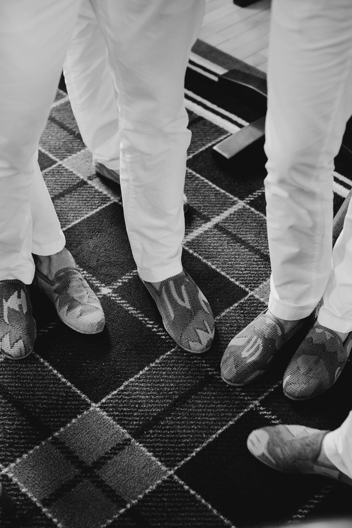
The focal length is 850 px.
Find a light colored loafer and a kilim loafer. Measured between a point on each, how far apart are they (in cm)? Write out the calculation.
Light colored loafer: at (73, 300), depth ≈ 181.8 cm
Kilim loafer: at (117, 180), depth ≈ 214.3 cm
Difference in the image plane ≈ 29.9 cm
Depth difference = 214.3 - 181.8 = 32.5 cm
Straight-line distance = √(difference in the image plane² + depth difference²) = √(29.9² + 32.5²) = 44.2 cm
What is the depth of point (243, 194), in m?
2.134
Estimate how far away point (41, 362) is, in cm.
176.7
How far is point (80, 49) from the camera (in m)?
1.914
